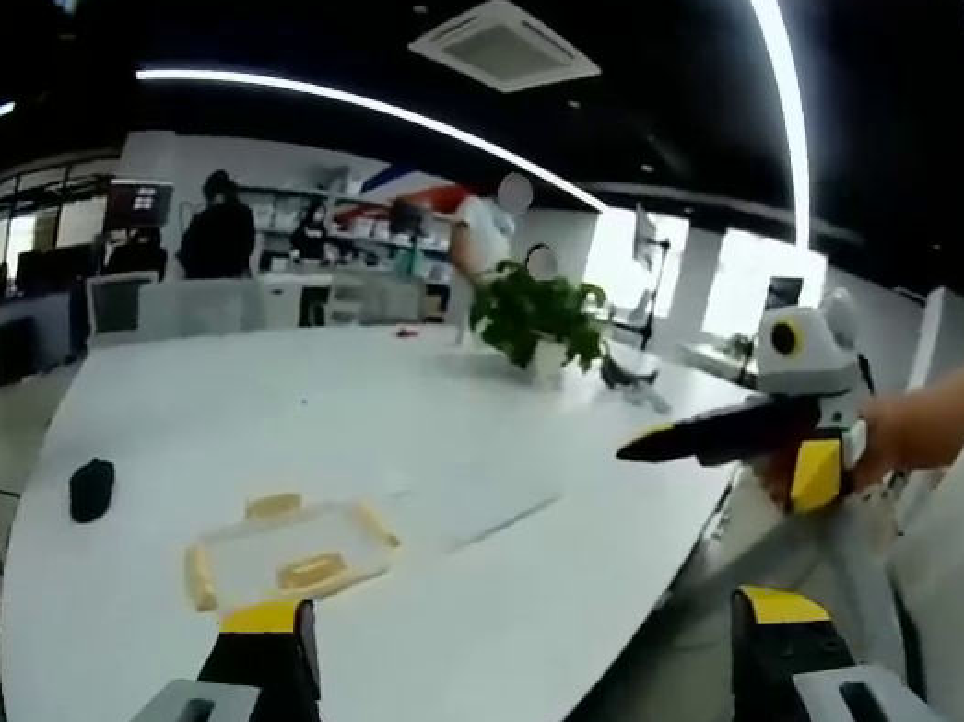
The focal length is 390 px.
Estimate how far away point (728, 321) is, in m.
4.572
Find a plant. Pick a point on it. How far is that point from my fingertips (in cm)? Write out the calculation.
Where the fingertips would meet: at (516, 570), depth ≈ 12.4 cm
Plant: at (520, 308), depth ≈ 87.9 cm
Forward = object depth - fingertip depth = 87.9 - 12.4 = 75.5 cm
Right of the fingertips ≈ -0.5 cm
Down from the fingertips ≈ -30.6 cm
Distance = √(forward² + right² + down²) = √(75.5² + (-0.5)² + (-30.6)²) = 81.5 cm
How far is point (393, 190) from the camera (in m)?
4.656
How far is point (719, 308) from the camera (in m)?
4.626
